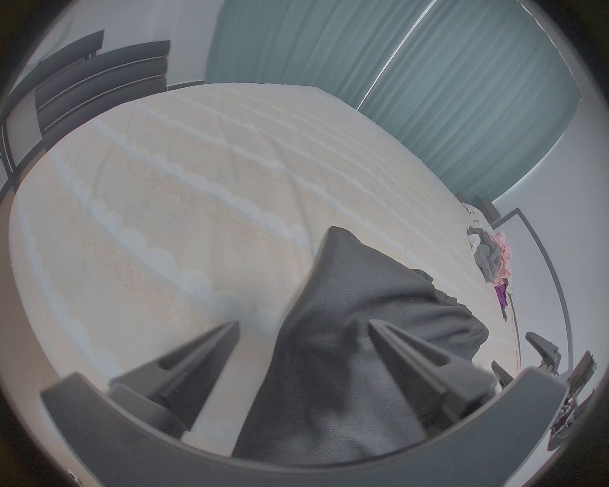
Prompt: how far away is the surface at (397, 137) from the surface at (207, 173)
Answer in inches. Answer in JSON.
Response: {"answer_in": 62.4}

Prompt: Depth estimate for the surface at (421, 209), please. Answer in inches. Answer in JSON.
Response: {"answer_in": 13.6}

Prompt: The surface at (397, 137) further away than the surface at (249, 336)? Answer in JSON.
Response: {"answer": true}

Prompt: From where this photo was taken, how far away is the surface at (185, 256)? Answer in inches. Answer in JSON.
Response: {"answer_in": 3.8}

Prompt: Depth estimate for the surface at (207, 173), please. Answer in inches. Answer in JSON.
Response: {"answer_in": 5.4}

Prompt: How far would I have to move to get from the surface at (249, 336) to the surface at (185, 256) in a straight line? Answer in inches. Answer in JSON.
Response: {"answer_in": 2.7}

